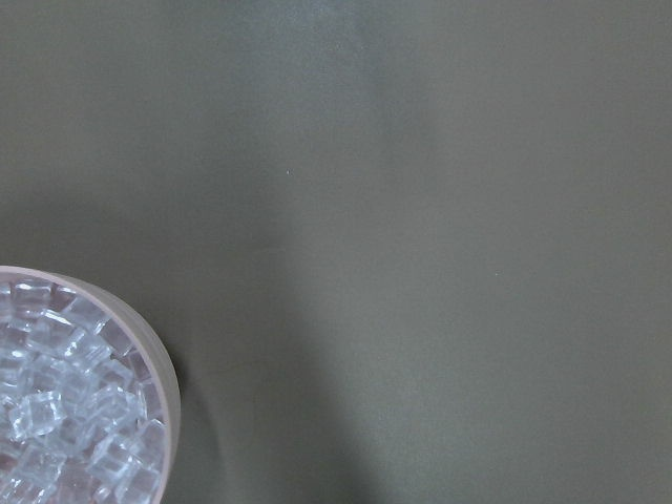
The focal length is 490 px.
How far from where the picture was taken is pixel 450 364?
0.370 metres

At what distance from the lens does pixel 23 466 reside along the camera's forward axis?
324 millimetres

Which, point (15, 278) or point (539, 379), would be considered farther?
point (539, 379)

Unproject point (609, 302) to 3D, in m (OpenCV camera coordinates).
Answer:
(0.204, 0.039, 0.364)

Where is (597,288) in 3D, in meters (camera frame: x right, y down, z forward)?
(0.195, 0.028, 0.364)

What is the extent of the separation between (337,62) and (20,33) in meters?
0.244

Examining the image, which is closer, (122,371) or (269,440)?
(122,371)

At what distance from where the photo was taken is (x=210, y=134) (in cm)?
36.8

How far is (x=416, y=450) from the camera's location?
374 millimetres

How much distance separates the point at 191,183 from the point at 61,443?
0.199 meters

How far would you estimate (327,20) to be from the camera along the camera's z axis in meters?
0.362

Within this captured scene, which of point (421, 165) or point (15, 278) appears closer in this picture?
point (15, 278)

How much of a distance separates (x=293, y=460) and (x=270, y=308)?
0.394 feet

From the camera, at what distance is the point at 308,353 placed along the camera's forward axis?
0.373 m

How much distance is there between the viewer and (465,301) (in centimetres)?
36.7

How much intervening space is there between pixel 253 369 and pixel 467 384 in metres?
0.164

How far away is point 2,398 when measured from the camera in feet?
1.050

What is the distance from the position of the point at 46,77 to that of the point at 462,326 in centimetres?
36.9

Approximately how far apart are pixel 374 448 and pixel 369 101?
0.869 ft

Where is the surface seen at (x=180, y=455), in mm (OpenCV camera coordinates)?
(-124, 161, 381)

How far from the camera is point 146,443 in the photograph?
31.8cm
